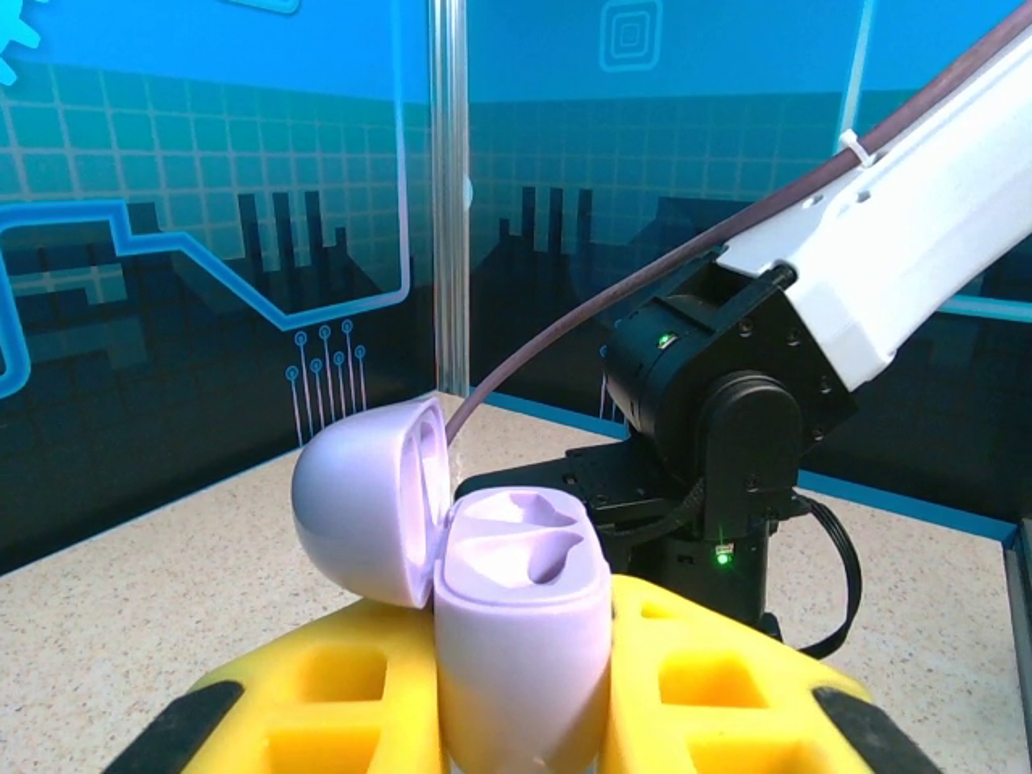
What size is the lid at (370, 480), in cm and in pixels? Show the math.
True span ≈ 2.2 cm
Opposite edges: (366, 412), (377, 600)
Span in pixels = √((377 - 366)² + (600 - 412)²) = 188 px
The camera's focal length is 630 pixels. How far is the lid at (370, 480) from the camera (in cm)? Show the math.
Distance = focal length · true span / span in pixels = 630 · 2.2 / 188 = 7.4 cm
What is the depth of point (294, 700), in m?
0.06
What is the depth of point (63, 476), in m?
0.57
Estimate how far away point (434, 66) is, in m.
0.84
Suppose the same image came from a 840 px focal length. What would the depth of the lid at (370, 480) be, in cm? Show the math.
Distance = focal length · true span / span in pixels = 840 · 2.2 / 188 = 9.8 cm
